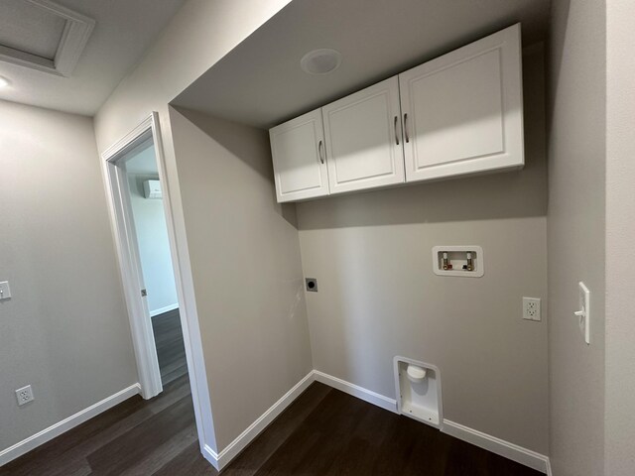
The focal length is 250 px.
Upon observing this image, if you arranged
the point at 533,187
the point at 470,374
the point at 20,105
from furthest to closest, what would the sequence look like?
the point at 20,105, the point at 470,374, the point at 533,187

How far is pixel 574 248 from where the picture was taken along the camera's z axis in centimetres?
73

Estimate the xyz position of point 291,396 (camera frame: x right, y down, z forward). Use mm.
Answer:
(-213, 1281, 2049)

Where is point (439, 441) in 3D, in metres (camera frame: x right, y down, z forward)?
(0.75, 1.26, 1.57)

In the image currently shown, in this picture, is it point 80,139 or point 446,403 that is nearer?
point 446,403

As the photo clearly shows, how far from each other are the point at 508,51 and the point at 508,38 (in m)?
0.05

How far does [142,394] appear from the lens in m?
2.29

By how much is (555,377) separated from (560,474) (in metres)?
0.37

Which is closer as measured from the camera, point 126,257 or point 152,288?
point 126,257

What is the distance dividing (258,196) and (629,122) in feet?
5.69

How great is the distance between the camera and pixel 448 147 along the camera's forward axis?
1.17m

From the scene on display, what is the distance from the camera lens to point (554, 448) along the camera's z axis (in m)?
1.16

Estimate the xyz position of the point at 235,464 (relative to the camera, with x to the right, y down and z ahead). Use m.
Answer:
(-0.50, 1.39, 1.56)

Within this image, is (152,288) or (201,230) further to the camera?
(152,288)

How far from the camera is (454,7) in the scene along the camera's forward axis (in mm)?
945

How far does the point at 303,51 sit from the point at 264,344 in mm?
1799

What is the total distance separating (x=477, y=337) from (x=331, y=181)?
4.07ft

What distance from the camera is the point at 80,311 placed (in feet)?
6.61

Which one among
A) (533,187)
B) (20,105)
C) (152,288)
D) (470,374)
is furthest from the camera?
(152,288)

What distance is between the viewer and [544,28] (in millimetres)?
1078

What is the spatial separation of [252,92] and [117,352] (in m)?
2.42

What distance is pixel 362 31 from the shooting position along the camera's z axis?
3.38 feet

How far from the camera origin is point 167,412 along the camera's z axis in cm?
206
